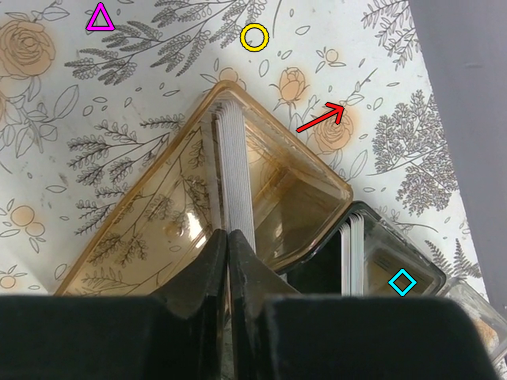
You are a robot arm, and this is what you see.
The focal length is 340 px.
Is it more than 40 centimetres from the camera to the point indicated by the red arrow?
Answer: nope
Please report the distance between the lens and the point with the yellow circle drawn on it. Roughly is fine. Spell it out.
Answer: nineteen centimetres
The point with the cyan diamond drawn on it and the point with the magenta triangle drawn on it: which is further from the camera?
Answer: the point with the cyan diamond drawn on it
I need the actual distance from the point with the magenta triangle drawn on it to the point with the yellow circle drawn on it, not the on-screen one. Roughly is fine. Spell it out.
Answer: eight centimetres
